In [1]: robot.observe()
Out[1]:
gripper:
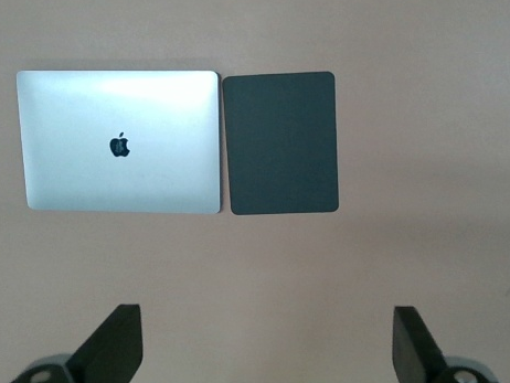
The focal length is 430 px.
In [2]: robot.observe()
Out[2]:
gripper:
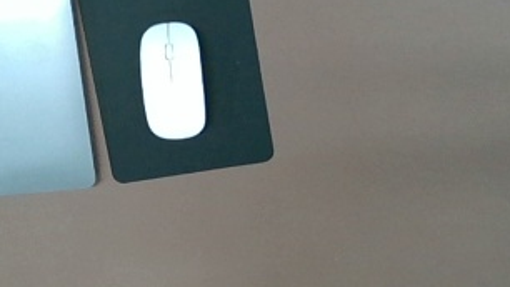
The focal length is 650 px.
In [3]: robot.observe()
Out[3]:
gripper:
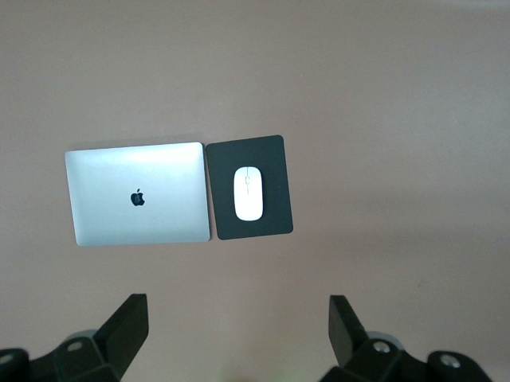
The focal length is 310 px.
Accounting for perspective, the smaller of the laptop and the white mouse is the white mouse.
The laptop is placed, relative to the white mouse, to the left in this shot.
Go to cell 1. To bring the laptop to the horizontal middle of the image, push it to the right.
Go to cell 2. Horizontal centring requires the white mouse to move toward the right.
